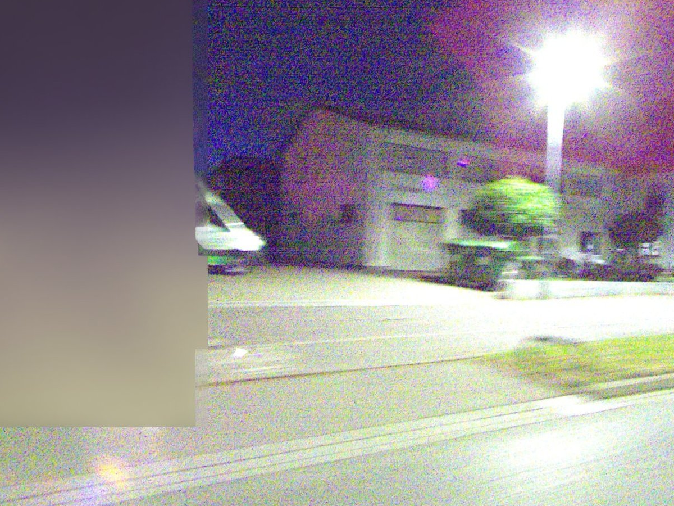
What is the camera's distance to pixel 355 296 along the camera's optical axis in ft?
42.0

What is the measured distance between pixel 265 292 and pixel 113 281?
334cm

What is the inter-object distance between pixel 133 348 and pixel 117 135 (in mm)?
45648

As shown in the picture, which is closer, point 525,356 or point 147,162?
point 525,356

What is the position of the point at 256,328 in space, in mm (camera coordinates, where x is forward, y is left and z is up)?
(8414, 1204, -1102)

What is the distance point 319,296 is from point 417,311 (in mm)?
2447

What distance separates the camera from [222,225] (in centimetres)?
1659

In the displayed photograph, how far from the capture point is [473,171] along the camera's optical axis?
87.1 ft

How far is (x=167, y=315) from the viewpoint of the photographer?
903 cm

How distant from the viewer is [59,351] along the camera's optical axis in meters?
6.61

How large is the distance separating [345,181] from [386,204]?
2.52 metres

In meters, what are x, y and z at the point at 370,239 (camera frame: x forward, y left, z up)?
(23.85, -1.49, 0.57)

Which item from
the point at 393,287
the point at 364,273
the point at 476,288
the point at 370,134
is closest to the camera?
the point at 393,287

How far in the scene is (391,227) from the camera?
24717 millimetres

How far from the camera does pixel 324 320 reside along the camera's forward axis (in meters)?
9.42

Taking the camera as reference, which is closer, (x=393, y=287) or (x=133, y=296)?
(x=133, y=296)

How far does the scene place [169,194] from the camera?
15.9 metres

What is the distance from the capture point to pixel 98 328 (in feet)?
25.7

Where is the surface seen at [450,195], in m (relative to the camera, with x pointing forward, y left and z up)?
(25.84, -5.32, 2.59)

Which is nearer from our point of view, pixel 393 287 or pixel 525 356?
pixel 525 356

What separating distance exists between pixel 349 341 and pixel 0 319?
16.4ft

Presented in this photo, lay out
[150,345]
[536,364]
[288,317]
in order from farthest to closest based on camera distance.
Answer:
[288,317], [150,345], [536,364]

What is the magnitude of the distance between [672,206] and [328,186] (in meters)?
18.3
